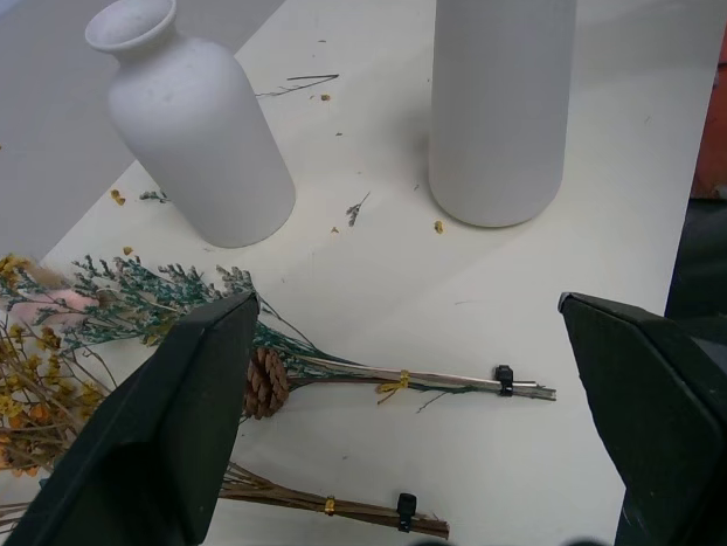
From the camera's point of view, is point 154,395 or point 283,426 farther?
point 283,426

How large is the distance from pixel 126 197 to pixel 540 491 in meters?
0.332

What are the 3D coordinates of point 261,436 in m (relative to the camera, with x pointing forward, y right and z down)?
(0.231, -0.051, 0.083)

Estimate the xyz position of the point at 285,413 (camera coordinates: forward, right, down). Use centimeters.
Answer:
(23.4, -4.0, 7.2)

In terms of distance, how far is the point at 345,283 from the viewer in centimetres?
27.3

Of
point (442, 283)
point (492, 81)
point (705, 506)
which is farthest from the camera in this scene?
point (442, 283)

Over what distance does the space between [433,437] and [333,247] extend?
0.129 m

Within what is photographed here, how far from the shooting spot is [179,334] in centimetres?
7.5

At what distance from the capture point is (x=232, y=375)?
85 mm

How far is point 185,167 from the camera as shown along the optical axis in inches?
9.93

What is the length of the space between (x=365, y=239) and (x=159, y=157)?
0.125 meters

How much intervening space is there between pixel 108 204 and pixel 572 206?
0.324 metres

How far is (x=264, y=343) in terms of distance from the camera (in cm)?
24.1

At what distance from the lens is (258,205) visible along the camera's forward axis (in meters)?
0.289

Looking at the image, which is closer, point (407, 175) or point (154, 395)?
point (154, 395)

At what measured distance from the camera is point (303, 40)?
1.358ft

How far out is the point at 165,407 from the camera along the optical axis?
62 millimetres

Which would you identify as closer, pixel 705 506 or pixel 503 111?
pixel 705 506

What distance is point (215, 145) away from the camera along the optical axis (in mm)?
250

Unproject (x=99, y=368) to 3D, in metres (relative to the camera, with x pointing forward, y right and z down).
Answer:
(0.267, -0.154, 0.056)

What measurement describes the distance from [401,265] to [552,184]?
9.9 cm

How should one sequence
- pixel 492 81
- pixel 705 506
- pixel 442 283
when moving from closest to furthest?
pixel 705 506, pixel 492 81, pixel 442 283

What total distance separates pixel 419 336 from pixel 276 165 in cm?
14.2
